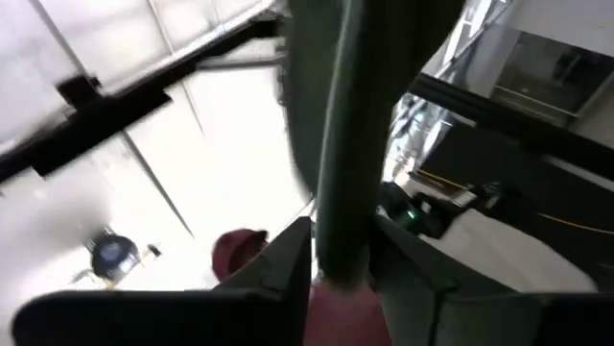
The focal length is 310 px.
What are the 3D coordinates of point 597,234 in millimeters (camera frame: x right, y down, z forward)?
(2118, 435, 2233)

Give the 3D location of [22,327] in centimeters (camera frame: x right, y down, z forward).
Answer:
(-3.3, 1.7, 3.5)

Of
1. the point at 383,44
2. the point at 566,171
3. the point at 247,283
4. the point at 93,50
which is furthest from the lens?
the point at 566,171

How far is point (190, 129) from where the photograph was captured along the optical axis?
7.570 feet

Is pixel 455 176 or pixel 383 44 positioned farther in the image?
pixel 455 176

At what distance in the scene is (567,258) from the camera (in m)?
2.13

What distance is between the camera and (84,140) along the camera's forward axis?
1.841ft

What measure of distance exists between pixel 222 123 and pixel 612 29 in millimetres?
5327

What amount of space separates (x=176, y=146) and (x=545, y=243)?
2.79m

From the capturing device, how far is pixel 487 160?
109.27 inches

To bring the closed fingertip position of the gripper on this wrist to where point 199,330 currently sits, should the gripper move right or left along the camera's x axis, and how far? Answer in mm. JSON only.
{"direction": "left", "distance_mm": 23}

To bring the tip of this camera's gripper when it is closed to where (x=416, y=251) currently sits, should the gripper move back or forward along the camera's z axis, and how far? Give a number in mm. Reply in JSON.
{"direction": "back", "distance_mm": 34}

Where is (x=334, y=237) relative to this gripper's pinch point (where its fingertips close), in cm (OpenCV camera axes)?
(-0.2, 0.2, -0.9)

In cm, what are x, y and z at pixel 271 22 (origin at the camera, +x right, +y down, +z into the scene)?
(-8.7, -36.1, 73.0)

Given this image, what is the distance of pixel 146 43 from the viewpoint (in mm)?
1837

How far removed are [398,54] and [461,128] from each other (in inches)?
133.57

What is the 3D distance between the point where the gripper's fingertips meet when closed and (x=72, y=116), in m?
0.63

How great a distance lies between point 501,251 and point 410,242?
254.7 cm

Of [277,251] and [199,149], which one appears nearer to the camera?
[277,251]

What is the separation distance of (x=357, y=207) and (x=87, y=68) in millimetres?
2085

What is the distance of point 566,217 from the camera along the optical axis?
7.679 ft

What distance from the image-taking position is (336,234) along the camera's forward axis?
0.10m

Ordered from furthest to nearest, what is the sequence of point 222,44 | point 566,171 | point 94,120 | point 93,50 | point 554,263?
point 566,171 → point 554,263 → point 93,50 → point 222,44 → point 94,120

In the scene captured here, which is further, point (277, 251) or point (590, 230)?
point (590, 230)

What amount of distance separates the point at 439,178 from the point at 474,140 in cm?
63.2

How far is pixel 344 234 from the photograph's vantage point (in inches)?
3.89

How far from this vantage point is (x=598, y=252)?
213.9 centimetres
